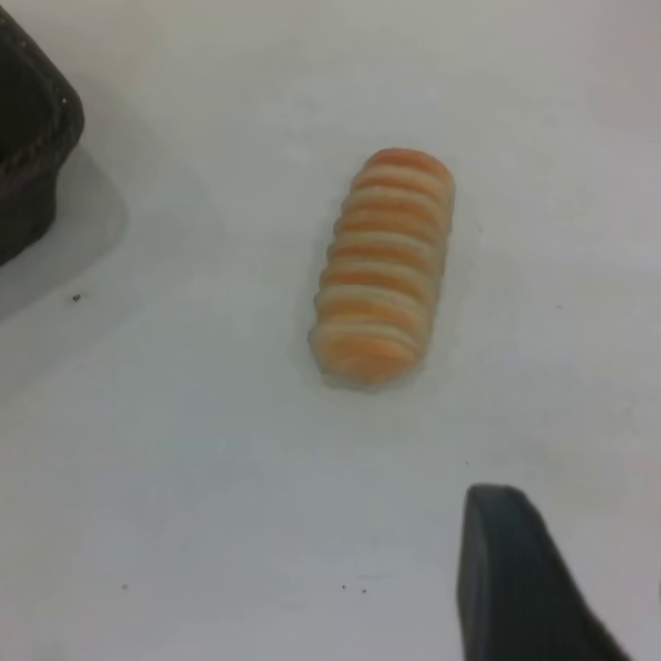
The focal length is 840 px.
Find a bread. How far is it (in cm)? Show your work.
Position in the image: (382, 276)
Edges: (327, 254), (439, 278)
Apparent size = sqrt((439 - 327)**2 + (278 - 254)**2) = 115 px
Actual size ~ 6.2 cm
Depth = focal length * actual size / apparent size = 840 * 6.2 / 115 = 45.3 cm
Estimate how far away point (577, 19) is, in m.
0.58
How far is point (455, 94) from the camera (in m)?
0.56
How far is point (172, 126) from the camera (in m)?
0.56
